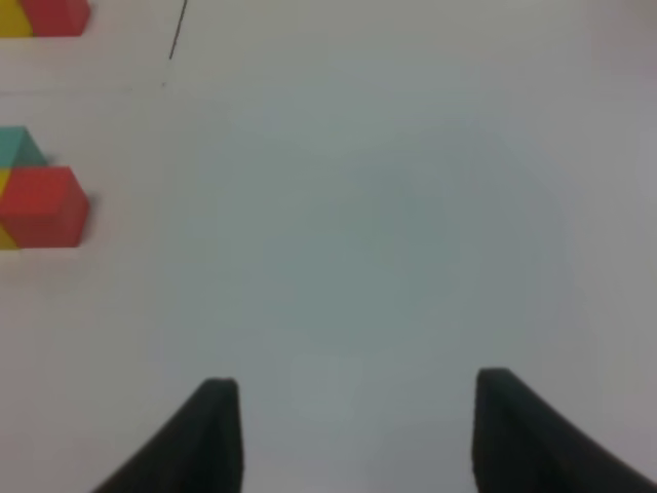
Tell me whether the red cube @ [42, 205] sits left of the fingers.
yes
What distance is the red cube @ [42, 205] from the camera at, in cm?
40
